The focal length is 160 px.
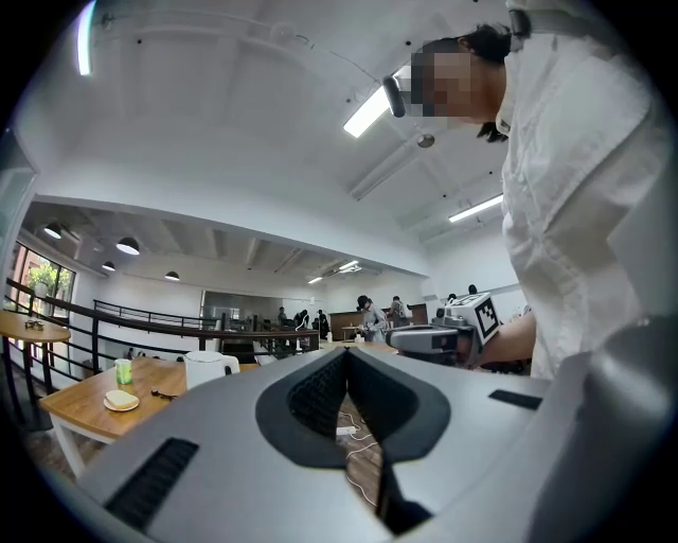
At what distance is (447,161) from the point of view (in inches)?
88.66

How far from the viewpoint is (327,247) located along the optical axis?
2.42m

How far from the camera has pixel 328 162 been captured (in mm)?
2542

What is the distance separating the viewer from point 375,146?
2.23m

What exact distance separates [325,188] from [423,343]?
3045 millimetres

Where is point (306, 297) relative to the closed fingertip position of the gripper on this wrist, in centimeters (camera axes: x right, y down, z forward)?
(-153.9, 111.2, 672.9)

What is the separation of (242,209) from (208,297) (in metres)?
5.63

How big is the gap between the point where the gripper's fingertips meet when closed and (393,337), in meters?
0.14

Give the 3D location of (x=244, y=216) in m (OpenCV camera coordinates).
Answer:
(-1.216, -0.674, 1.761)

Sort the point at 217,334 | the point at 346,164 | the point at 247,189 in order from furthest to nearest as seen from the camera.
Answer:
the point at 346,164
the point at 247,189
the point at 217,334

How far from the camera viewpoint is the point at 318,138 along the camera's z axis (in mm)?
2113

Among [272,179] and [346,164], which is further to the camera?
[346,164]

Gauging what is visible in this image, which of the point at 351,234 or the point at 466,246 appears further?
the point at 466,246

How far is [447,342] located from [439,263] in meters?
4.87

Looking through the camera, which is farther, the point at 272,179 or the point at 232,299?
the point at 232,299

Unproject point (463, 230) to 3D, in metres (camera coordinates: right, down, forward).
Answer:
(3.248, -1.074, 3.604)

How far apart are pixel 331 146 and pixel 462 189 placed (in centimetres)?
261.3

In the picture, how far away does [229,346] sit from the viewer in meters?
5.50

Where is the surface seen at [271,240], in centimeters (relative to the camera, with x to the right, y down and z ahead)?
(-96.1, -42.2, 207.3)

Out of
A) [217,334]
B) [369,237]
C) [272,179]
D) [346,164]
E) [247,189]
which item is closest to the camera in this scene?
[217,334]

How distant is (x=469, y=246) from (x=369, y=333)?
3.56 meters

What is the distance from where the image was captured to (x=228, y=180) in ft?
5.64

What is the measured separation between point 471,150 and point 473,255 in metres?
2.64

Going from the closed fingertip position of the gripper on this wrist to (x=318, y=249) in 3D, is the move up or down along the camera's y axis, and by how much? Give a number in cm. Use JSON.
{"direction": "up", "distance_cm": 37.9}

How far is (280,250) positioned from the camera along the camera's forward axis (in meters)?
5.75

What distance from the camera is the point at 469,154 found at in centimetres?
199.2

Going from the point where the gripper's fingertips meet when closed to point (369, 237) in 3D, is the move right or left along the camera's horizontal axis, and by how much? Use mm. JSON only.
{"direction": "right", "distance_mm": 538}
